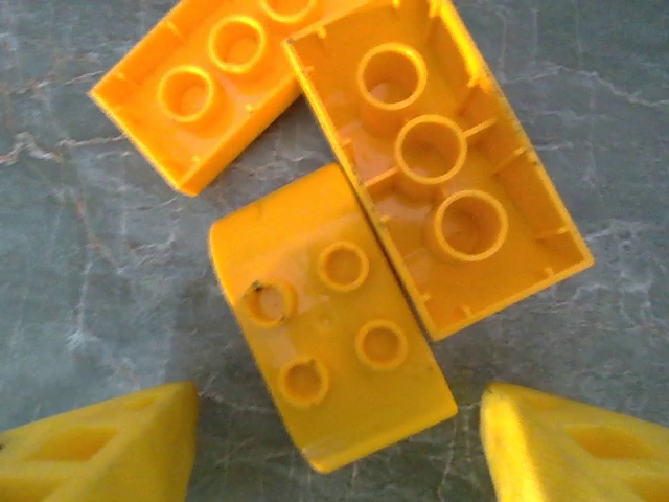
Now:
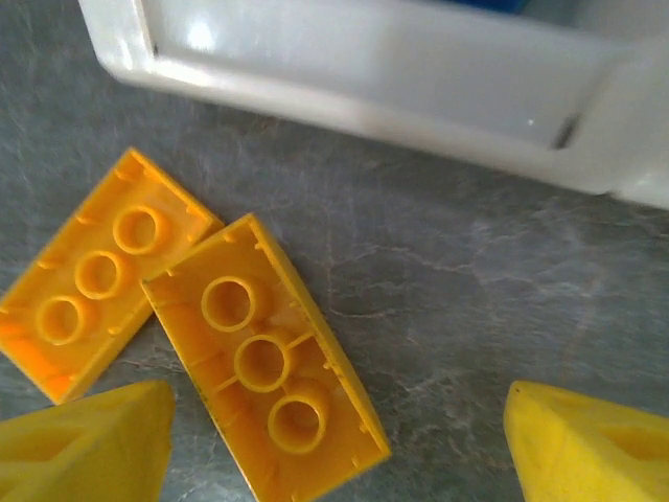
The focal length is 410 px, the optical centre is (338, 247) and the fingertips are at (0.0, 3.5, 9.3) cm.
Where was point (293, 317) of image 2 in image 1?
[470, 101]
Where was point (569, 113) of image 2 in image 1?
out of view
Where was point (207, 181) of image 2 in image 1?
out of view
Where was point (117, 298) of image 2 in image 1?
[255, 75]
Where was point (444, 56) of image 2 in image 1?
out of view
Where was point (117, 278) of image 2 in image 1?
[258, 49]
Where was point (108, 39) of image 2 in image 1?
out of view
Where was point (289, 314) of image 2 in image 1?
[463, 98]
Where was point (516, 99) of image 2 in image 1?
out of view
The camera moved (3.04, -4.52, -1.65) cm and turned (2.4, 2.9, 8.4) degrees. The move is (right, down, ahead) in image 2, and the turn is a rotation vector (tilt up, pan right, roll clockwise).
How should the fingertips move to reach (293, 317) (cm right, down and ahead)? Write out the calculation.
Same point in image 1: (470, 101)
Lens distortion: small
Corrected for the turn = (470, 101) rotated by (-2.4, -2.9, -8.4) degrees = (425, 106)
Disparity in y = 106 - 317 = -211 px
Pixels from centre = 106 - 247 = -141 px
Depth = (focal length * move down - pixels from centre * move ahead) / disparity = (410 * (-4.52) - (-141) * (-1.65)) / (-211) = (-1853.2 - 232.65) / (-211) = -2085.85 / (-211) = 9.9 cm
Right of the camera = (x - centre x) * depth / focal length = (293 - 338) * 9.9 / 410 = -1.1 cm
Down from the camera = (y - centre y) * depth / focal length = (317 - 247) * 9.9 / 410 = 1.7 cm
Offset = (right, down, depth) - fingertips = (-1.1, 1.7, 9.9) - (0.0, 3.5, 9.3) = (-1.1, -1.8, 0.6) cm
Would the fingertips close on that exact spot? maybe
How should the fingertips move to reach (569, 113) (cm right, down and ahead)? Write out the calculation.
Same point in image 1: out of view, so can't triangulate
Depth: about 7.7 cm
Right of the camera = (x - centre x) * depth / focal length = (569 - 338) * 7.7 / 410 = 4.3 cm
Down from the camera = (y - centre y) * depth / focal length = (113 - 247) * 7.7 / 410 = -2.5 cm
Offset = (right, down, depth) - fingertips = (4.3, -2.5, 7.7) - (0.0, 3.5, 9.3) = (4.3, -6.0, -1.6) cm
Would the fingertips close on that exact spot? no
